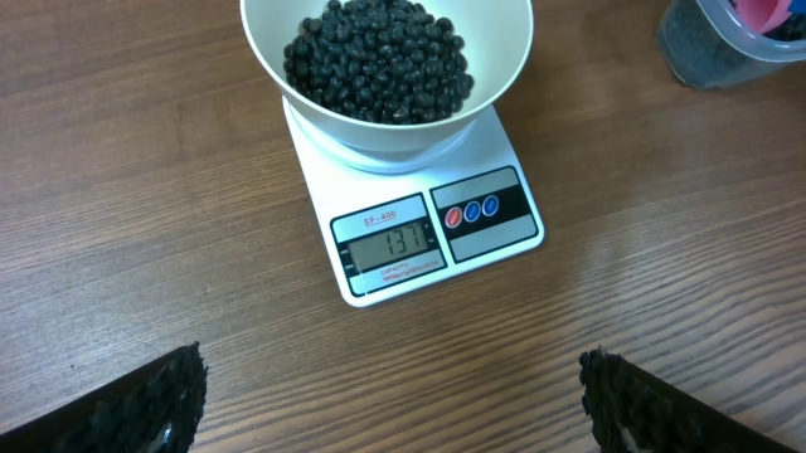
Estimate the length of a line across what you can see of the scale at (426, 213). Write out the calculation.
Actual size ≈ 15.1 cm
Edges: (315, 206), (509, 141)
Size in the image = √((509 − 315)² + (206 − 141)²) = 205 px
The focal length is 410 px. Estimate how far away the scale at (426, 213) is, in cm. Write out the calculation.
Distance from the camera = focal length × actual size / size in the image = 410 × 15.1 / 205 = 30.2 cm
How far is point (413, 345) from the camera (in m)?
0.280
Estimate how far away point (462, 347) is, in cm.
28.3
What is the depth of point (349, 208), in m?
0.279
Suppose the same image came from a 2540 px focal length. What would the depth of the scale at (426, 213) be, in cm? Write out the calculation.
Distance from the camera = focal length × actual size / size in the image = 2540 × 15.1 / 205 = 187.1 cm
